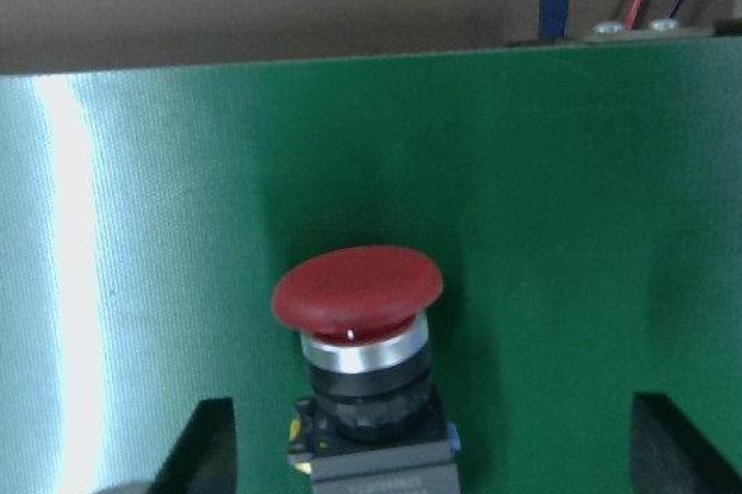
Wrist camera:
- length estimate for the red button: 3.8 cm
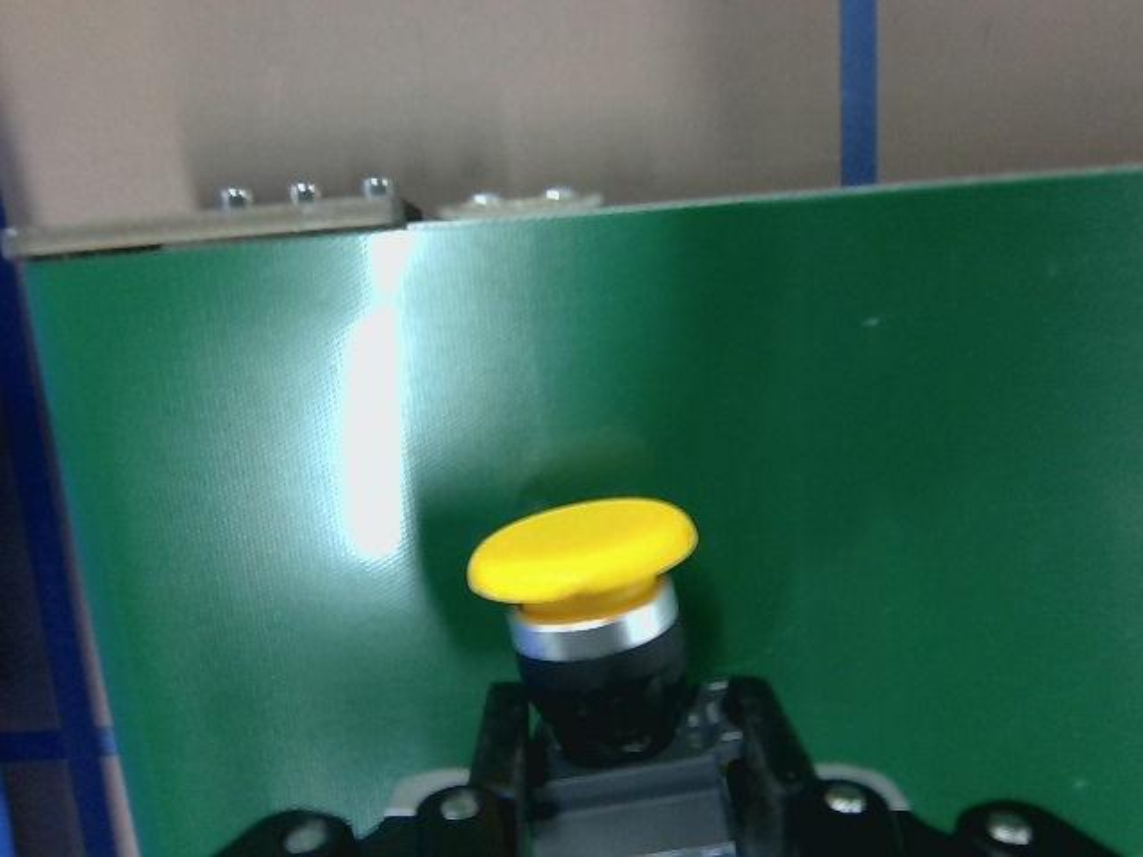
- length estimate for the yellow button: 4.2 cm
